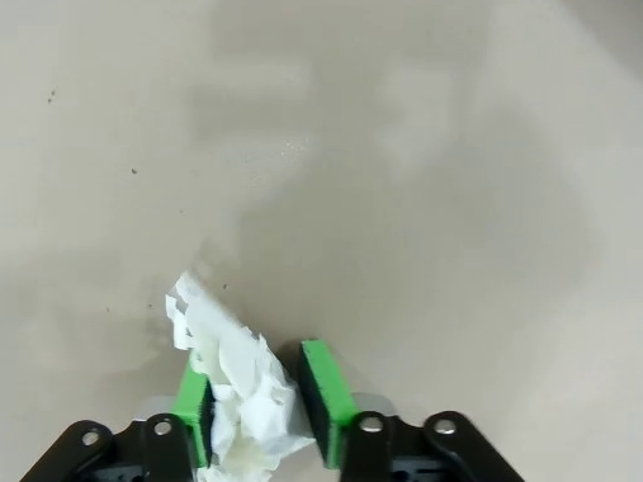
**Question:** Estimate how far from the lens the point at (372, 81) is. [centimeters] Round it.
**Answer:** ~12 centimeters.

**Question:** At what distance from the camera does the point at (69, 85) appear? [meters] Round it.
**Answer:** ~0.12 meters.

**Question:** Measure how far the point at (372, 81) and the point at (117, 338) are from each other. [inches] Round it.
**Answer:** ~5 inches.

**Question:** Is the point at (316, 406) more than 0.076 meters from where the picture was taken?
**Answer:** Yes.

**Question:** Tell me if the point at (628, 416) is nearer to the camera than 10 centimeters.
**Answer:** No.

